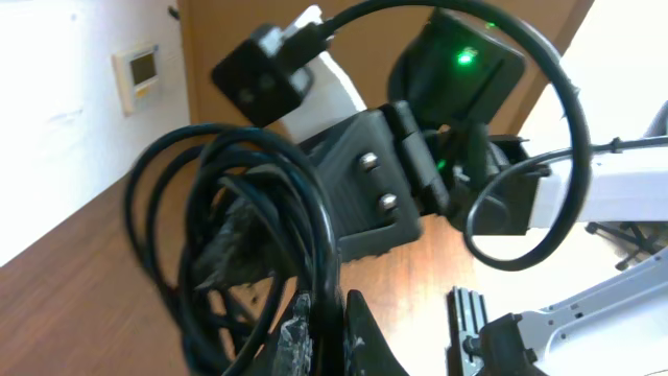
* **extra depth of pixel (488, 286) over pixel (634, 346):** 33.6 cm
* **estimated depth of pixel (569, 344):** 35.8 cm
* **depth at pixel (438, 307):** 61.8 cm
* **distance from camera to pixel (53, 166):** 58.9 cm
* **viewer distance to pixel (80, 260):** 57.4 cm
